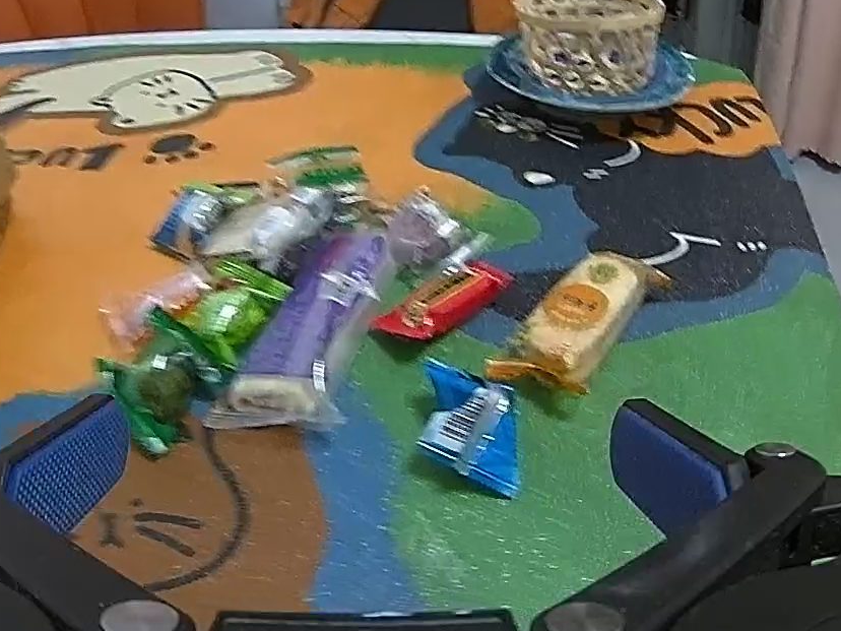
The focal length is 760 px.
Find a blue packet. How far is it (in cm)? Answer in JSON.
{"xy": [469, 432], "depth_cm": 29.3}
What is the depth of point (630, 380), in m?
0.335
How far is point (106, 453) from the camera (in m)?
0.115
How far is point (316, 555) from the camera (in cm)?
27.6
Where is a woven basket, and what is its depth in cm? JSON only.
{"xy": [587, 34], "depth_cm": 49.2}
